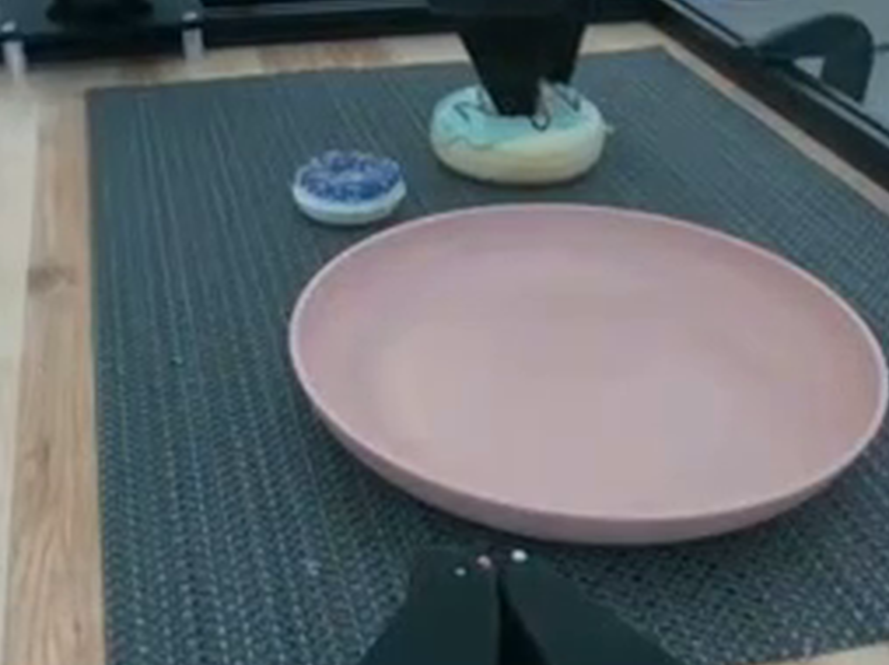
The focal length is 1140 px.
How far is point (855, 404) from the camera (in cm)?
35.4
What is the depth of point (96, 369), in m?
0.413
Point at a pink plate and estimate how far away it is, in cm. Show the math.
Position in the image: (593, 372)
Edges: (299, 376), (887, 376)
Apparent size = 887 − 299 = 588 px
True size ≈ 18.6 cm
Distance from the camera = focal length × true size / apparent size = 1140 × 18.6 / 588 = 36.1 cm
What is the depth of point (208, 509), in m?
0.348
